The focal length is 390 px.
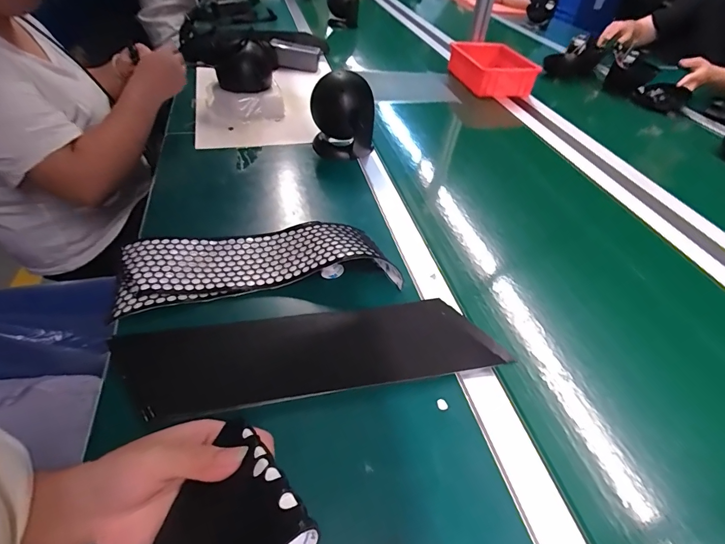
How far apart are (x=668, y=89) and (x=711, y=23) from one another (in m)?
0.59

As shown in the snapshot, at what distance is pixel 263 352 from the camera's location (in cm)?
45.0

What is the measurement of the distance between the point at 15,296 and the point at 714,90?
176.3cm

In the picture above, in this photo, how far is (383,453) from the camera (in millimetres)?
353

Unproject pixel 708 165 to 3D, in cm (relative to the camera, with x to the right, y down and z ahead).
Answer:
(100.9, -31.2, 113.7)

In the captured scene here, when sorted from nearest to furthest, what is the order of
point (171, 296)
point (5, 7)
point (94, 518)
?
point (94, 518)
point (171, 296)
point (5, 7)

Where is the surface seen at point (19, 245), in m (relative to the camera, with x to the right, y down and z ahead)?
(-0.654, -0.050, 0.741)

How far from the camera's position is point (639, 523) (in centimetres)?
32.8

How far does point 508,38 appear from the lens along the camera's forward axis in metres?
1.82

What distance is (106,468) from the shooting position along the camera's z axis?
0.23m

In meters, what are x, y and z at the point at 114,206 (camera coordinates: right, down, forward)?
(-0.478, -0.127, 0.751)

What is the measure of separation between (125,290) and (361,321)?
279mm

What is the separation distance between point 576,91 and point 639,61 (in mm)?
176

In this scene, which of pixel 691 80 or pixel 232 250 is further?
pixel 691 80

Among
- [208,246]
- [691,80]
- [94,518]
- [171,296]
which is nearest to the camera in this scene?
[94,518]

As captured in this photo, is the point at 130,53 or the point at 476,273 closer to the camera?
the point at 476,273

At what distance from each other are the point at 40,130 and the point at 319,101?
42.6 cm

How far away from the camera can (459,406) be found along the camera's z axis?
38.9 cm

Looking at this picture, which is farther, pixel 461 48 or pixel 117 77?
pixel 461 48

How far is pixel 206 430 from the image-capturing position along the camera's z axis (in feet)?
0.80

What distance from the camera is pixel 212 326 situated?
42.3 cm

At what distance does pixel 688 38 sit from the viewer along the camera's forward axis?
1.42 metres

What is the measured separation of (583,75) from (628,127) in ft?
0.71
